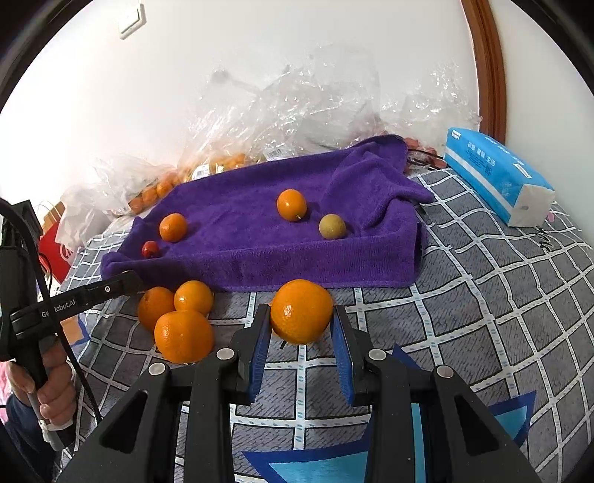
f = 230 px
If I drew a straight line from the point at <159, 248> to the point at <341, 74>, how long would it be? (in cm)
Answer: 32.6 centimetres.
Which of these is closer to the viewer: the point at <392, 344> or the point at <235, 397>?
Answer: The point at <235, 397>.
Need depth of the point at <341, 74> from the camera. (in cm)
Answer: 22.1 centimetres.
